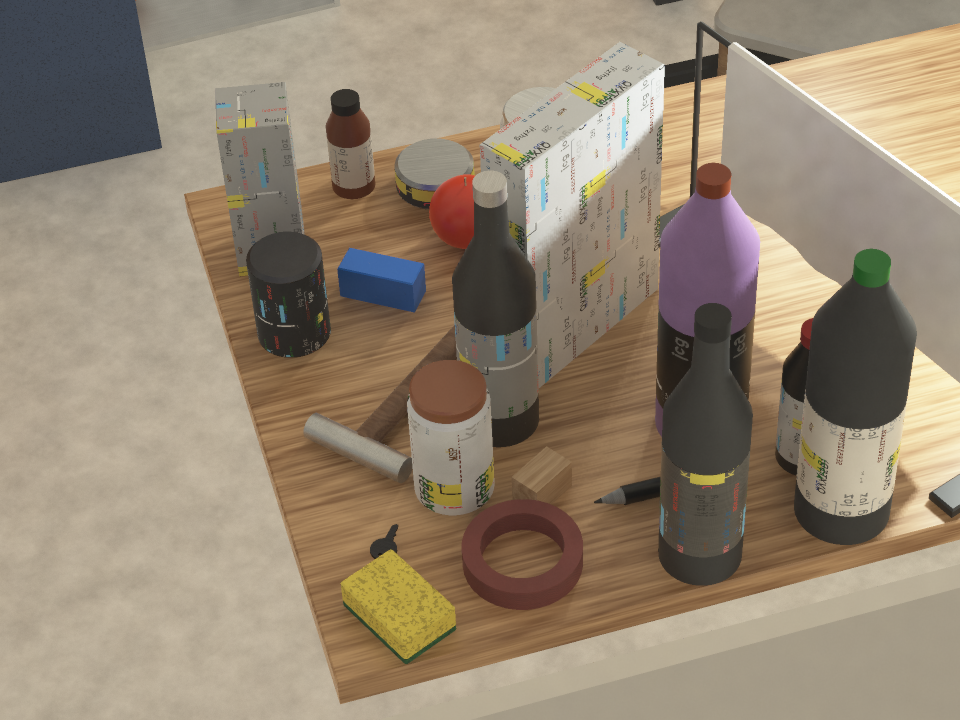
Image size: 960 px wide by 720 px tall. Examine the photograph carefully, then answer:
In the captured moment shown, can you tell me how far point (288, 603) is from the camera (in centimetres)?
313.4

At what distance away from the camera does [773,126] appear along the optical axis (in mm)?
2069

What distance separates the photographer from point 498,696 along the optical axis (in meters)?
1.523

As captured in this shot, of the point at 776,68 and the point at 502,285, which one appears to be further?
the point at 776,68

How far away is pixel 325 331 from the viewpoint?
2.163m

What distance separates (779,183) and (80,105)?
6.352 ft

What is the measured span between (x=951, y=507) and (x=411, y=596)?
50.2 centimetres

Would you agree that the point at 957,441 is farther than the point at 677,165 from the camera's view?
No

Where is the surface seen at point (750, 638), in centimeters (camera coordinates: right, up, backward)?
(19.4, -19.9, -155.1)

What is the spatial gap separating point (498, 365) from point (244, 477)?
4.537 ft

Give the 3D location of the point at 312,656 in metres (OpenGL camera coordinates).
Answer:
(-0.237, -0.420, -3.066)

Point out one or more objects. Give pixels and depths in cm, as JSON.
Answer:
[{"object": "sponge", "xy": [398, 606], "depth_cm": 189.7}, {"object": "block", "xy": [382, 279], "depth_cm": 218.3}]

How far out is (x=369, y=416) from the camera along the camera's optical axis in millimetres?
2077

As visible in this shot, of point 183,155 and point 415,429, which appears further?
point 183,155

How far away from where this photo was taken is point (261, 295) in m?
2.108

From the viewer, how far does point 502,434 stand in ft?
6.746

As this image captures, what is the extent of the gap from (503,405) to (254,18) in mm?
2243

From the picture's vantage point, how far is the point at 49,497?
10.810 feet
